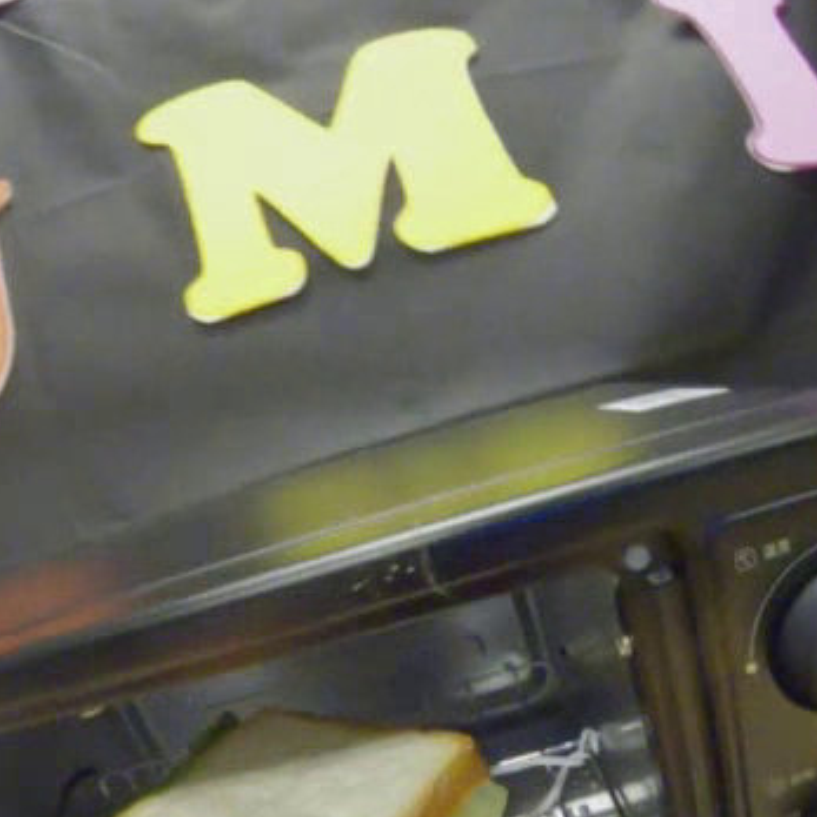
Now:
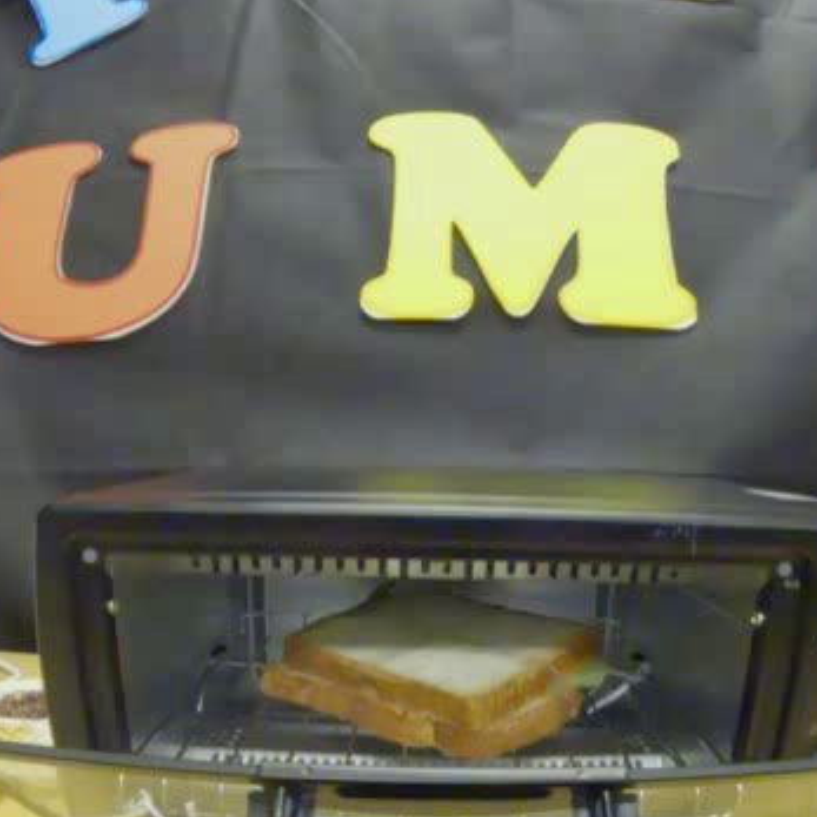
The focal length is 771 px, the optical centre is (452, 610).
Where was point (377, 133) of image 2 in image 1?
[146, 131]
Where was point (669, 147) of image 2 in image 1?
[462, 40]
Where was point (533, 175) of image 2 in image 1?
[323, 116]
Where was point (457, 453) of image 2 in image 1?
[354, 436]
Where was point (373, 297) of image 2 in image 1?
[200, 301]
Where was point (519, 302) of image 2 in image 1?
[355, 252]
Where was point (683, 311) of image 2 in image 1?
[539, 203]
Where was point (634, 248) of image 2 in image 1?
[460, 155]
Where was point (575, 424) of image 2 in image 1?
[471, 364]
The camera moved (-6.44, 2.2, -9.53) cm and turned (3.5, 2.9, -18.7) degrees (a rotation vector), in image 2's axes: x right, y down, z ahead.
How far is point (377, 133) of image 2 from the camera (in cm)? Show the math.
Same point in image 1: (146, 131)
Lens distortion: too large to triangulate
Estimated depth ≈ 66.6 cm
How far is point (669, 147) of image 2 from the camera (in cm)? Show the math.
Same point in image 1: (462, 40)
Lens distortion: too large to triangulate
Estimated depth ≈ 67.6 cm
